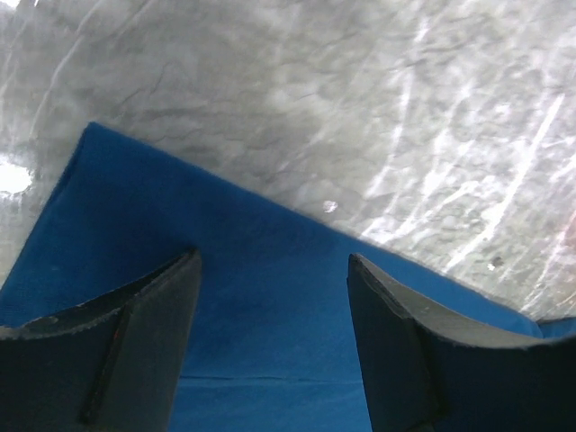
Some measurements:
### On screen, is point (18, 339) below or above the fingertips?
Point (18, 339) appears below the fingertips in the camera image.

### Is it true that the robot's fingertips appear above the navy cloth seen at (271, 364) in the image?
Yes.

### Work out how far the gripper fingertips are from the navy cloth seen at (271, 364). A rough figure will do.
Estimated at 0.09 m.

